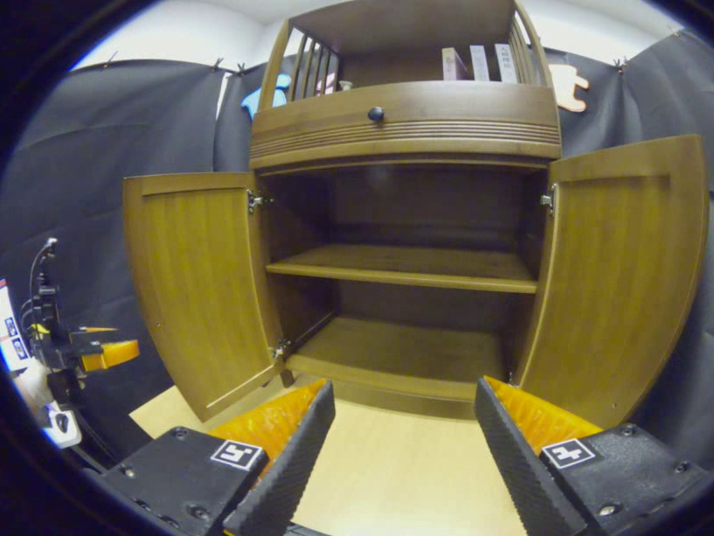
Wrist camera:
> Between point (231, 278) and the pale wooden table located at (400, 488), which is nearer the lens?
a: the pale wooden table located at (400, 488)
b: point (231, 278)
a
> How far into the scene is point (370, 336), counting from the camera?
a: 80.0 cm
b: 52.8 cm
a
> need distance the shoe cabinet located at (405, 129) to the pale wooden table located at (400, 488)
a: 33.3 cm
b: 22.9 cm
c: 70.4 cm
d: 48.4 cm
c
